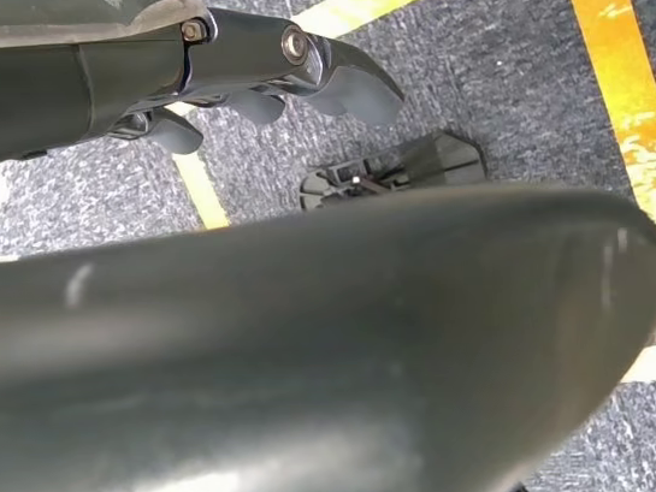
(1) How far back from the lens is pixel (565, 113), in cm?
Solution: That's 100.8 cm.
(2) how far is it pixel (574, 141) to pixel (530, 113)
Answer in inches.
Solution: ~3.7 in
